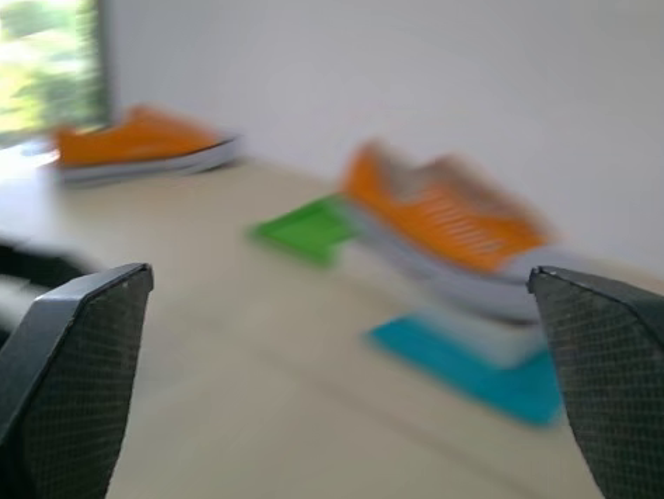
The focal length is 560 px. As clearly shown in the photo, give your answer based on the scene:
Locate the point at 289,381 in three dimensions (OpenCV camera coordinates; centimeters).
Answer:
(-2.9, 9.0, 37.5)

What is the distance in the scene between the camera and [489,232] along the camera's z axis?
1.415 feet

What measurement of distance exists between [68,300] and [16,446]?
0.85 inches

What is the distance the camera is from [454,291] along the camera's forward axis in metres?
0.403

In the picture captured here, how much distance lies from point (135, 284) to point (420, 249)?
36.1cm

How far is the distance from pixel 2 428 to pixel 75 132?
72.9 cm

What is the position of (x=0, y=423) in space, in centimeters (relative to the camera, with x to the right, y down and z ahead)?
(-3.4, 1.8, 5.4)

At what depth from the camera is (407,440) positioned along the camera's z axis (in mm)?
330

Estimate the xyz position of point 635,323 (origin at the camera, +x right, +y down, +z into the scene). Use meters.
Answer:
(0.039, 0.010, 0.073)

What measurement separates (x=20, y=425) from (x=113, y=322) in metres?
0.024

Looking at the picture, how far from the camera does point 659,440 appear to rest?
0.224 ft

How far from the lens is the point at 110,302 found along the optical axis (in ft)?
0.253

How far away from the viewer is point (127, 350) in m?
0.084

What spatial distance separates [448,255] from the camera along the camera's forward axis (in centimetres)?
41.9

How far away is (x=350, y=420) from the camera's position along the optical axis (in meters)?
0.342

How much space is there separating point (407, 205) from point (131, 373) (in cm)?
40.8

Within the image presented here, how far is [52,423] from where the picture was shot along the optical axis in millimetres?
61

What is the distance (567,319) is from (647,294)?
1.4 cm
